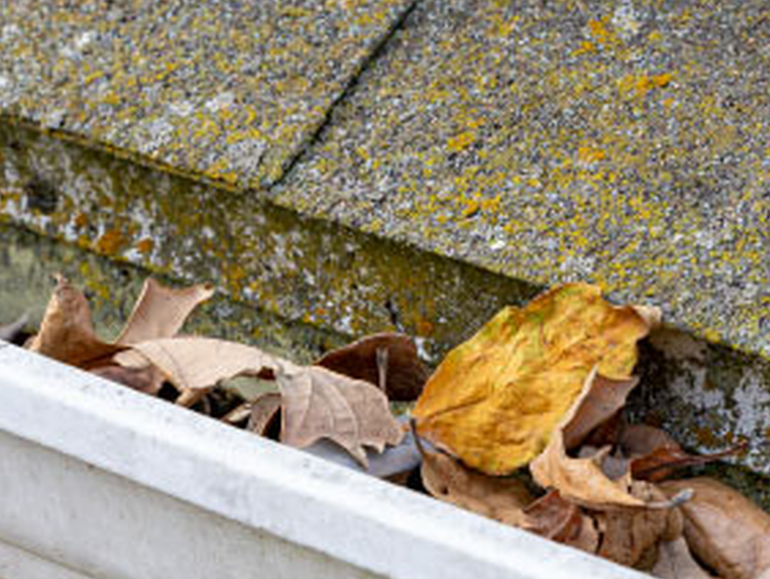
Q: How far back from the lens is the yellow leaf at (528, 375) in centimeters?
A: 113.7 cm
